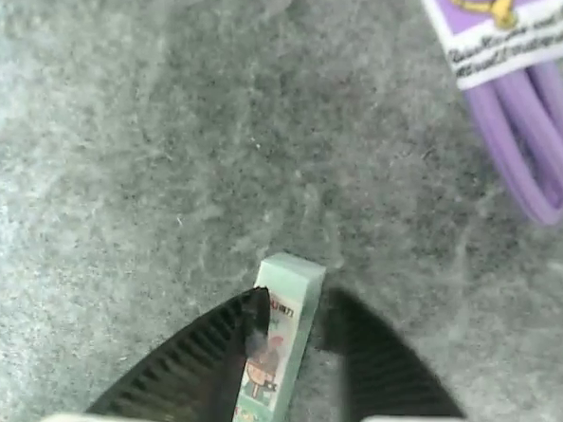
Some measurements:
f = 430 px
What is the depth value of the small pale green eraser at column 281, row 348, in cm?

13 cm

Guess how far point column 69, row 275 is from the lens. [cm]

14 cm

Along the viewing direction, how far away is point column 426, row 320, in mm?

130 mm

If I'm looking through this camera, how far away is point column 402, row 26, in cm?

11 cm

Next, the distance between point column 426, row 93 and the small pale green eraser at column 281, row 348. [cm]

8 cm

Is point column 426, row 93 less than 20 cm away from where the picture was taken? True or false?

True

